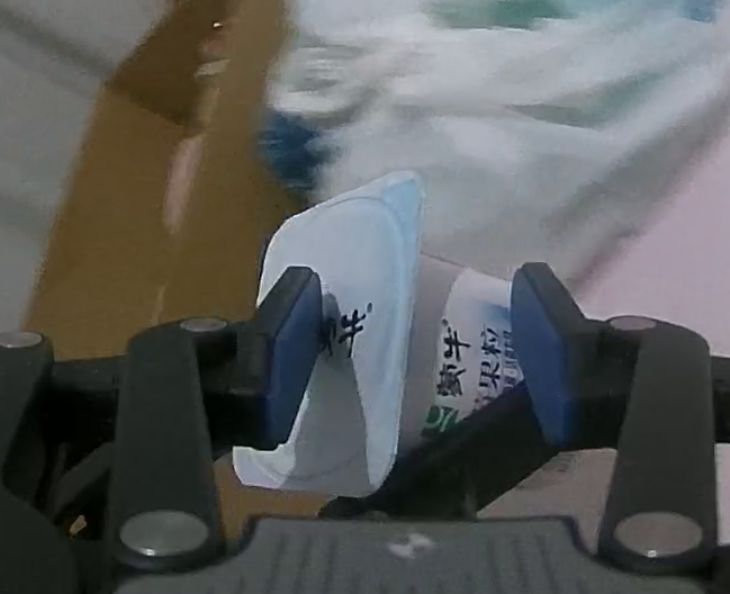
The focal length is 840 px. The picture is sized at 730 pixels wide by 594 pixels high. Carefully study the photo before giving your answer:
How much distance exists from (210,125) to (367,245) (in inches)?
11.12

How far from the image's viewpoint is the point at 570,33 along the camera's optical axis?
278 millimetres

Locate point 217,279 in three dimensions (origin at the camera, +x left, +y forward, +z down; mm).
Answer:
(68, 389, -7)

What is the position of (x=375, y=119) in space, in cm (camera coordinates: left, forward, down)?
(-0.4, 32.9, -7.0)

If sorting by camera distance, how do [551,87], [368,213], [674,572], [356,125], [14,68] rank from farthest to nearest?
[14,68], [356,125], [551,87], [368,213], [674,572]

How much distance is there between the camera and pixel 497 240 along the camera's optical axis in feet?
1.01

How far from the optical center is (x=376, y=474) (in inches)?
5.36

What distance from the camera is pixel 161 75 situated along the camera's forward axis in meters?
0.68

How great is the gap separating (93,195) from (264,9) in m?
0.28

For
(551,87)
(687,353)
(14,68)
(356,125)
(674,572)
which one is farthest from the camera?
(14,68)

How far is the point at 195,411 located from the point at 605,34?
244 mm

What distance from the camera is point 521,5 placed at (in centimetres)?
29.8

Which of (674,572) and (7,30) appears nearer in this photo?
(674,572)

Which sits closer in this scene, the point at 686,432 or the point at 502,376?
the point at 686,432

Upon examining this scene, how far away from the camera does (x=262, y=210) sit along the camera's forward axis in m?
0.41

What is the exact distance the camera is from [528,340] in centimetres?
12.0

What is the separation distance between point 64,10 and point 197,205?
1.59m

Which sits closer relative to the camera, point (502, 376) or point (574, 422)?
point (574, 422)

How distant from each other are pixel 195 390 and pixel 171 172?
2.131 ft

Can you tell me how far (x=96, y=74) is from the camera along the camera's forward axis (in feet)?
6.03

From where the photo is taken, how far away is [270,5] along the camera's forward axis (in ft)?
1.46

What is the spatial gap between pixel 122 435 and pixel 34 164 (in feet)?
5.79

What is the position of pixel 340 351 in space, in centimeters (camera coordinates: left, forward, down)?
(0.4, 14.3, 0.9)
